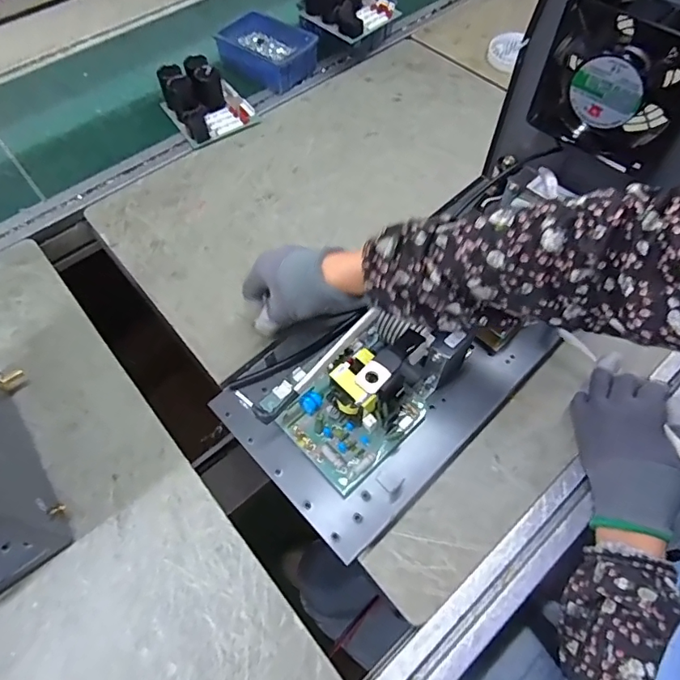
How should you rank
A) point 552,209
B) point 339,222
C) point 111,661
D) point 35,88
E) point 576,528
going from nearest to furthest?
point 552,209 → point 111,661 → point 576,528 → point 339,222 → point 35,88

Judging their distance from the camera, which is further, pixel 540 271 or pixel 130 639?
pixel 130 639

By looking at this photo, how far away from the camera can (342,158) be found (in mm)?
662

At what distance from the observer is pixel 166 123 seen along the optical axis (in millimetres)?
692

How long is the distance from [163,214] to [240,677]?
501mm

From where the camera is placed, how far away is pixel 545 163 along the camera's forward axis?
52.8cm

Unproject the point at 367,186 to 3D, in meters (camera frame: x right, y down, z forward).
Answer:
(0.035, -0.202, 0.625)

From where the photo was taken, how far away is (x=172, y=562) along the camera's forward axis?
413 mm

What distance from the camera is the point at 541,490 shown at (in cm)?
44.2

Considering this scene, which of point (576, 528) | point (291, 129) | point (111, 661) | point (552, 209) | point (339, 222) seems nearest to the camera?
point (552, 209)

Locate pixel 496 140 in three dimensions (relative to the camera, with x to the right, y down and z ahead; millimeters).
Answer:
(188, -240, 577)

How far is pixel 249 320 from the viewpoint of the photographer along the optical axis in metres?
0.528

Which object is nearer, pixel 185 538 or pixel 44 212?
pixel 185 538

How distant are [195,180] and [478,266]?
1.420 feet

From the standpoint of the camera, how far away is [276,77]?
69.7 centimetres

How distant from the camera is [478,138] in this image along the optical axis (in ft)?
2.229

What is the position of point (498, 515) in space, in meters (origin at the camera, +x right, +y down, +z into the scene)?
(0.137, 0.152, 0.433)

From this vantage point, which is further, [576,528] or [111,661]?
[576,528]

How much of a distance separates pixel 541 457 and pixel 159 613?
0.356m

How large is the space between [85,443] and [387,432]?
0.290 m

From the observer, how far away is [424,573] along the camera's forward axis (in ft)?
1.344

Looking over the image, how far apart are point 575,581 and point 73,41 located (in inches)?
41.27

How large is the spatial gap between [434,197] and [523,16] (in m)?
0.474
